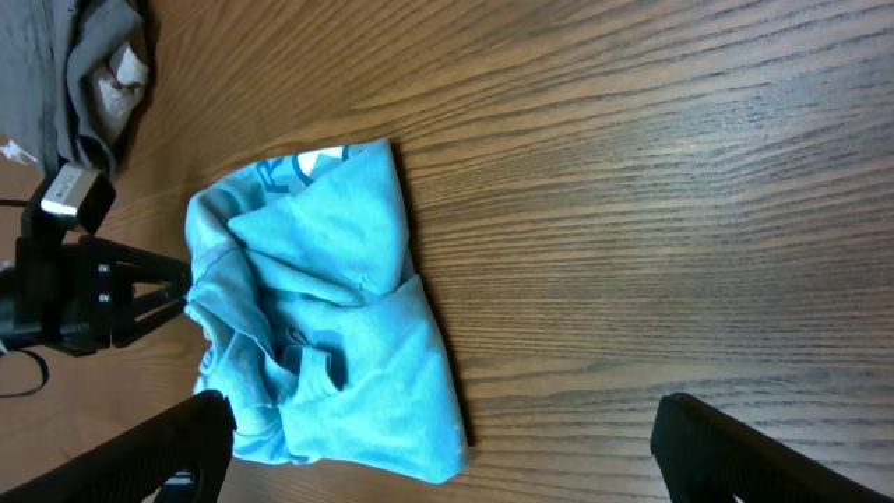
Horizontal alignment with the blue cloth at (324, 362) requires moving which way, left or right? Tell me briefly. The blue cloth at (324, 362) lies to the gripper's left.
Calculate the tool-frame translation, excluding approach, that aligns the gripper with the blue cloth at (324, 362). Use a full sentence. It's 2.9 inches left and 4.2 inches down in the gripper's frame.
